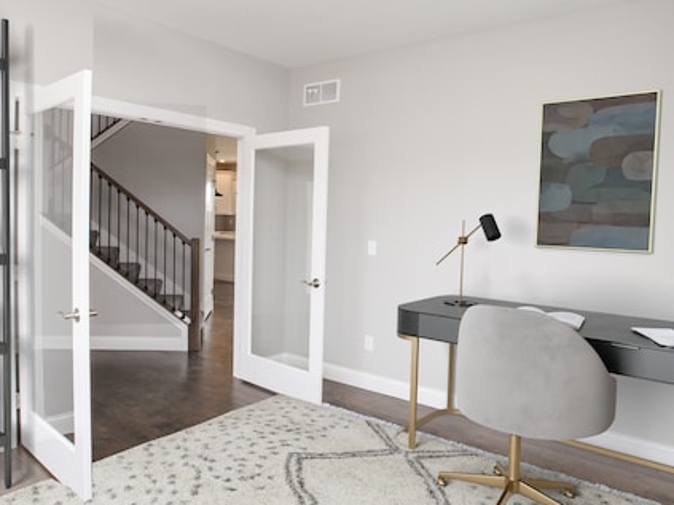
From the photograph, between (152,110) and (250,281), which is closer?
(152,110)

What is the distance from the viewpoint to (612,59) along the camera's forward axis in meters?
3.29

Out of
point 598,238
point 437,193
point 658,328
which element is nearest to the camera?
point 658,328

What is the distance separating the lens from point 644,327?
113 inches

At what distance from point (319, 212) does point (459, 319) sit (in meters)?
1.30

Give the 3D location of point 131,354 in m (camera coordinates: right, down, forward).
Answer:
(-2.00, 0.99, 5.35)

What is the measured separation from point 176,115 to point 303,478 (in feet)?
8.07

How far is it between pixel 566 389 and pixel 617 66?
2.01 m

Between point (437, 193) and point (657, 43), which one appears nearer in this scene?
point (657, 43)

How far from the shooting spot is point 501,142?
12.2 ft

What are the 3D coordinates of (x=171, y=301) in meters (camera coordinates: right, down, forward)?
(-1.81, 0.54, 6.01)

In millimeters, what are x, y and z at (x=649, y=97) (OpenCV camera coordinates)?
(1742, -865, 3166)

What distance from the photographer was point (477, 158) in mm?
3822

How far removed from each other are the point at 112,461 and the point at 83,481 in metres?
0.43

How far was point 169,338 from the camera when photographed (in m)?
5.57

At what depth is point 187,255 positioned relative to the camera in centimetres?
656

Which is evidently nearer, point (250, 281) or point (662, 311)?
point (662, 311)

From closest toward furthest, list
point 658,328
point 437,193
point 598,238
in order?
point 658,328
point 598,238
point 437,193

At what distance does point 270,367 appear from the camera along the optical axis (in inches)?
169

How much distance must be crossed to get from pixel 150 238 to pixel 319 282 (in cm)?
342

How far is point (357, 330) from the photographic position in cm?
450

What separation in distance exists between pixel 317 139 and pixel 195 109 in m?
0.91

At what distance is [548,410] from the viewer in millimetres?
2360
